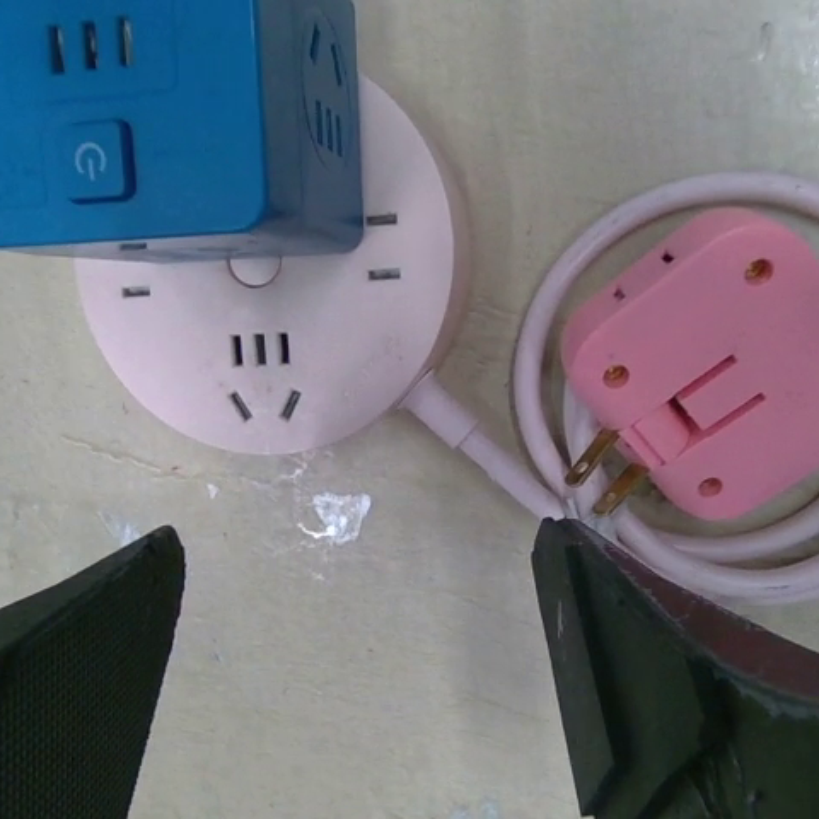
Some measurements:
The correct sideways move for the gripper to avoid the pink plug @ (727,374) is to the left.
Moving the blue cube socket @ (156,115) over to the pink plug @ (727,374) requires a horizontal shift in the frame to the right.
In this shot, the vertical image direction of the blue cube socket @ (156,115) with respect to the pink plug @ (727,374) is up.
